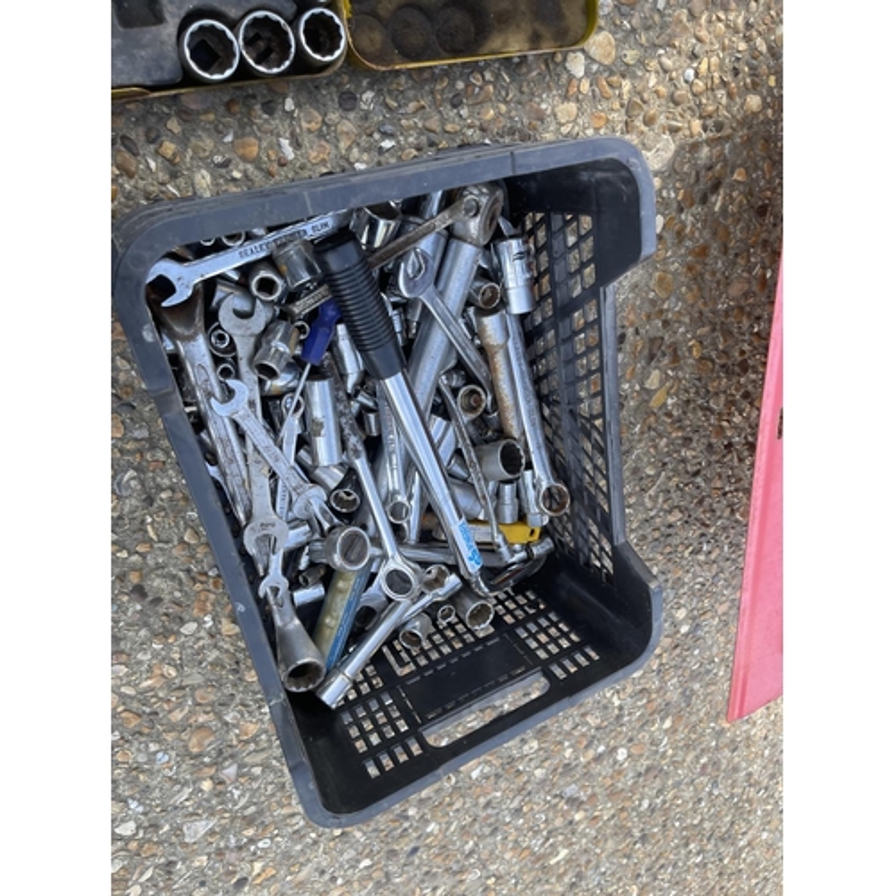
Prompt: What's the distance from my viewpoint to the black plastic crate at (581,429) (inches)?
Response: 39.1 in

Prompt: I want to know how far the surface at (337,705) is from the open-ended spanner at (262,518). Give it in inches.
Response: 6.7 in

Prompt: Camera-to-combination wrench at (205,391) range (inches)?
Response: 35.4 in

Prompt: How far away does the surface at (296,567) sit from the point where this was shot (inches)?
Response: 39.5 in

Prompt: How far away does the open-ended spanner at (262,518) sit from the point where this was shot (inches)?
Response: 37.3 in

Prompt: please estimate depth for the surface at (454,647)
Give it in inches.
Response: 40.8 in

